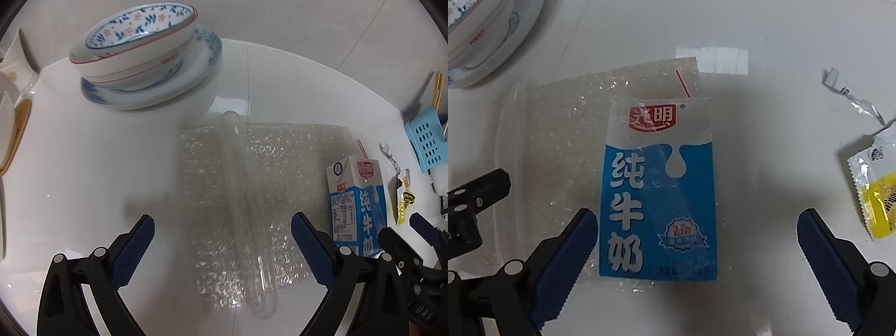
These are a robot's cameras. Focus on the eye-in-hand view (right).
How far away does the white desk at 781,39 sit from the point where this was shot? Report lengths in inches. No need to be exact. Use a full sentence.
The depth of the white desk at 781,39 is 9 in.

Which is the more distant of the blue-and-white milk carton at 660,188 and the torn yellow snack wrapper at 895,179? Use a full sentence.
Between the blue-and-white milk carton at 660,188 and the torn yellow snack wrapper at 895,179, the one lying at greater depth is the torn yellow snack wrapper.

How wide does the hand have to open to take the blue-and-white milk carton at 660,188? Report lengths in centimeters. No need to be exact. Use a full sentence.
To fit around the blue-and-white milk carton at 660,188, the fingers should spread 6 cm.

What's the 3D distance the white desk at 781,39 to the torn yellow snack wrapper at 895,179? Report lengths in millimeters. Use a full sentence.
The distance from the white desk at 781,39 to the torn yellow snack wrapper at 895,179 is 166 mm.

